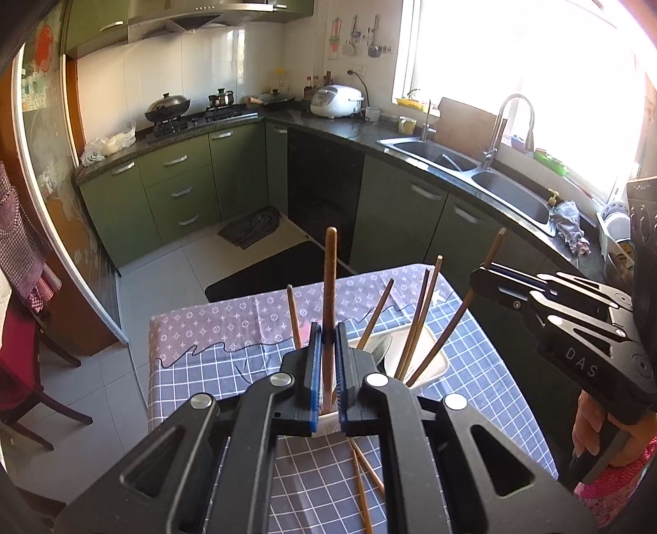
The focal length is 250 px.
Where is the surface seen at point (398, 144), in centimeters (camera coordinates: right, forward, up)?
(32.5, 101.2, 56.5)

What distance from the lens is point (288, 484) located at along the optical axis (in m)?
0.23

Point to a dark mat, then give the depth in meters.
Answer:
[271,279], 1.441 meters

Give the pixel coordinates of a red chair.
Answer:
(24, 369)

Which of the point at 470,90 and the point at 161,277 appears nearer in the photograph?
the point at 470,90

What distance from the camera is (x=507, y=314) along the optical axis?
0.74m

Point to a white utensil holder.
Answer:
[431,361]

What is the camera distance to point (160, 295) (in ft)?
4.23

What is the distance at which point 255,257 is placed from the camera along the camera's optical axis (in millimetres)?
1584

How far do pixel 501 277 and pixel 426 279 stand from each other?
0.09 meters

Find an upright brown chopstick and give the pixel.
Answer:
(329, 279)

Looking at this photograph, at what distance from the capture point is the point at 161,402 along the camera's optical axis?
0.938ft

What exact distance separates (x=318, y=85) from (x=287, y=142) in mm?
650

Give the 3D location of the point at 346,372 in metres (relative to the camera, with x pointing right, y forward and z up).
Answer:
(0.007, 0.086, -0.037)

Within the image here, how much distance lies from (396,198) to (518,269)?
540 mm

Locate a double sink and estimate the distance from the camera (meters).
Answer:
(492,185), 0.916 meters

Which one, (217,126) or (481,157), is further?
(217,126)

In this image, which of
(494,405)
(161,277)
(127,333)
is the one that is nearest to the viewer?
(494,405)

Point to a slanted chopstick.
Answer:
(451,325)

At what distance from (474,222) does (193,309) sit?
829 mm

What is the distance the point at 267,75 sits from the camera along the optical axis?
5.374ft

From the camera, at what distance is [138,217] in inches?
49.01

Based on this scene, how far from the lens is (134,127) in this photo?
1.08 metres
